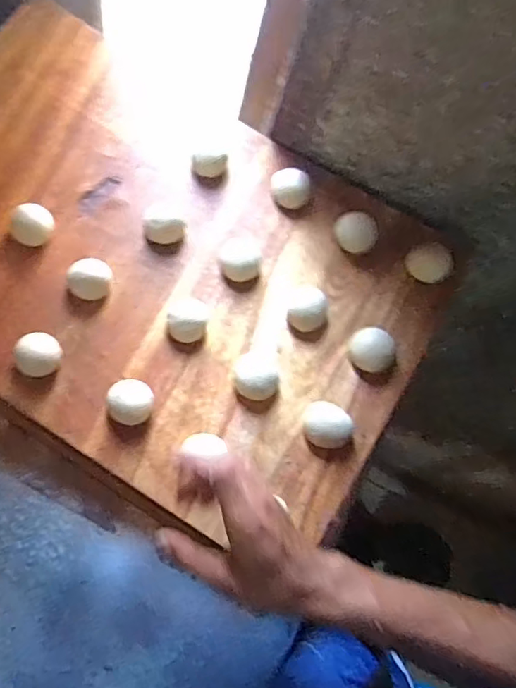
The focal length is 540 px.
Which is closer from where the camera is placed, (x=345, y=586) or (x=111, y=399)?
(x=345, y=586)

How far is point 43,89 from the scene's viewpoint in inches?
24.59

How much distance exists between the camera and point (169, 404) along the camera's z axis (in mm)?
532

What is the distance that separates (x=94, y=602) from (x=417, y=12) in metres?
0.61

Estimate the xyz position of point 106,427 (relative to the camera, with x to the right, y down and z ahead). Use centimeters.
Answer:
(-15.1, 8.4, 51.2)

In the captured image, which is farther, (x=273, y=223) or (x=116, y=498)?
(x=273, y=223)

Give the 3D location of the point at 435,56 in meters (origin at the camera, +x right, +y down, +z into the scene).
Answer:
(0.153, -0.254, 0.522)

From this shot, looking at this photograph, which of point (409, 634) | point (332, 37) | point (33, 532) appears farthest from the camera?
point (332, 37)

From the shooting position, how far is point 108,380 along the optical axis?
531mm

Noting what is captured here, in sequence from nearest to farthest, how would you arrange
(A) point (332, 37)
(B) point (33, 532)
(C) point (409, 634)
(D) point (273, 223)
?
(C) point (409, 634)
(B) point (33, 532)
(A) point (332, 37)
(D) point (273, 223)

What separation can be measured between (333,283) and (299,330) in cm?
7.6

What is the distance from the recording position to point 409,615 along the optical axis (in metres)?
0.40

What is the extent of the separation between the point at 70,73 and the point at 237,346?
0.39 metres

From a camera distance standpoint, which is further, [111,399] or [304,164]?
[304,164]

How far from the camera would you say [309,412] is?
0.55m

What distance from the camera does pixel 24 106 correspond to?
61.1 cm

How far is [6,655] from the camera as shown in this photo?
46.1 cm

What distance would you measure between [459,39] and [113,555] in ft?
1.84

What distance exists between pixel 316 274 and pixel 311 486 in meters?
0.23

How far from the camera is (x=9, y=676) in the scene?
1.495 feet

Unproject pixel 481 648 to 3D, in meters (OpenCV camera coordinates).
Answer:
(0.159, 0.222, 0.404)

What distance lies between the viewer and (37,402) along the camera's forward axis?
0.50 m

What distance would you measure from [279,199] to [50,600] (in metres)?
0.49
